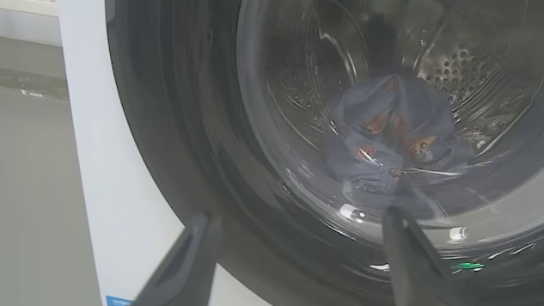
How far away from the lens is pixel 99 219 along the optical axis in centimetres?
47.6

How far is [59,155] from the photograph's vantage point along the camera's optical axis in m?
1.060

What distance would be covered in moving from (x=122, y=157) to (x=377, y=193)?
0.262 meters

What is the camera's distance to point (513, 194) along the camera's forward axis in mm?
399

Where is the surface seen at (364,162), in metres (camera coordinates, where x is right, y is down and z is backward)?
(0.099, 0.009, -0.440)

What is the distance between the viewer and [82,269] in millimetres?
748

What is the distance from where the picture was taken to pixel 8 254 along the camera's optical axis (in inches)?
30.16

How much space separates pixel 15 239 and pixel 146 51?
0.629 metres

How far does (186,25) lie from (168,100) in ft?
0.212

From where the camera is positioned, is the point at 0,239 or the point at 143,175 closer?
the point at 143,175

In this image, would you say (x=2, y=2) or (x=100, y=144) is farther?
(x=2, y=2)

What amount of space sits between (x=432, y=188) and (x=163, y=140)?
10.78 inches

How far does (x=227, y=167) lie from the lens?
0.398 metres

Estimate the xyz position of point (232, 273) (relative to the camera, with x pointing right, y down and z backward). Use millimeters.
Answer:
(-41, 127, -445)

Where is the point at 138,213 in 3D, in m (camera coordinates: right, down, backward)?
(-0.142, 0.066, -0.466)

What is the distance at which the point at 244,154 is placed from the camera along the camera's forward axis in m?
0.400

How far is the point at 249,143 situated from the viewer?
1.319 ft

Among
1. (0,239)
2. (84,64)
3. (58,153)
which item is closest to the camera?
(84,64)

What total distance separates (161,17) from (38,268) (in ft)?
1.956

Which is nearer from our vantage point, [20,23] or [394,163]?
[394,163]

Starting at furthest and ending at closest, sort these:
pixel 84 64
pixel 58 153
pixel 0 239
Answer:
pixel 58 153 → pixel 0 239 → pixel 84 64

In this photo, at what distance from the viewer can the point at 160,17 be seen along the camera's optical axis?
34.2cm

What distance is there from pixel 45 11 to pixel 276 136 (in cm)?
107.1
